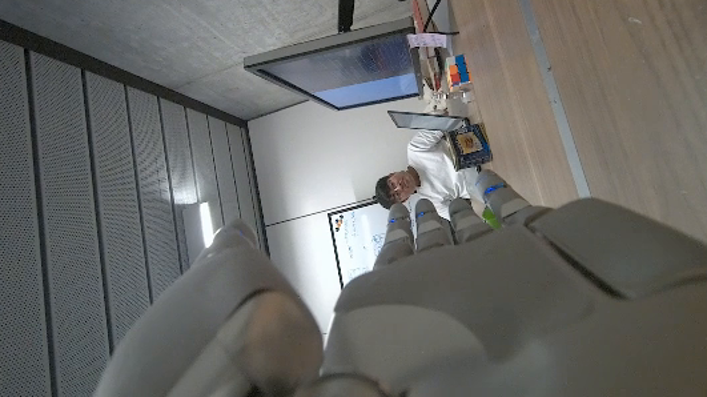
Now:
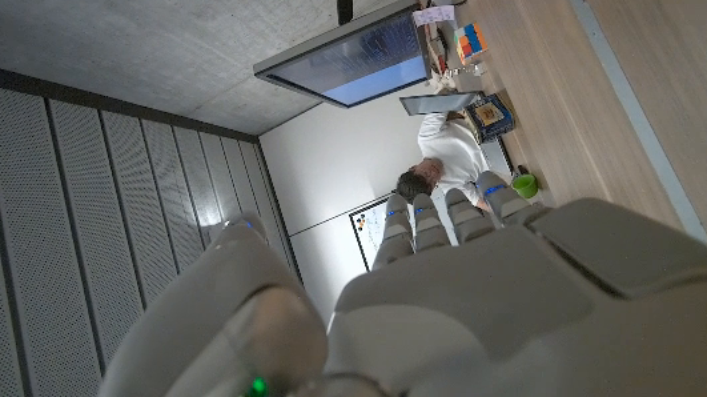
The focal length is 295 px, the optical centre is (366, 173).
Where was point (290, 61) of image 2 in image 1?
[285, 60]
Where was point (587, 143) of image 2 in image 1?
[544, 195]
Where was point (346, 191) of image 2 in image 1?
[328, 189]
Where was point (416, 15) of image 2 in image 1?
[410, 37]
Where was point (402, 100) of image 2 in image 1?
[390, 113]
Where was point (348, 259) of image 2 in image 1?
[322, 257]
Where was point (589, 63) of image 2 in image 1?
[549, 125]
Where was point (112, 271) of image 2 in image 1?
[74, 238]
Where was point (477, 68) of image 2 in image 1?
[465, 96]
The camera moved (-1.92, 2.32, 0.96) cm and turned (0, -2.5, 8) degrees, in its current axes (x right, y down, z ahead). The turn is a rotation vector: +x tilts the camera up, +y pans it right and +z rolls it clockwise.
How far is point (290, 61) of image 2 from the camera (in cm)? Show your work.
In image 1: (285, 60)
Lens distortion: small, but non-square pixels can throw off triangulation
Depth by eye ≈ 63.2 cm
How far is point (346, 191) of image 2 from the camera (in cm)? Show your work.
In image 1: (328, 189)
Lens distortion: small
Without the rotation = (328, 189) rotated by (0, 2.5, -8) degrees = (344, 193)
Shift in x = 344 - 346 = -2 px, too small to triangulate
Depth by eye ≈ 242.8 cm
